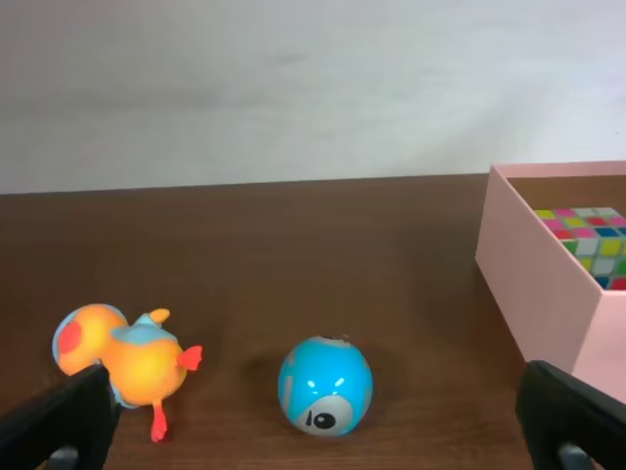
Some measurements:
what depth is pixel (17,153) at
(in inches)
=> 24 inches
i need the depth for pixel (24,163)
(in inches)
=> 24 inches
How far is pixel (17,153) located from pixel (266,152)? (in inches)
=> 14 inches
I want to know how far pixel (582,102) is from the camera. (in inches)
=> 22 inches
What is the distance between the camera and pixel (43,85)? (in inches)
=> 22 inches
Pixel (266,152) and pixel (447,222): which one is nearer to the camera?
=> Pixel (447,222)
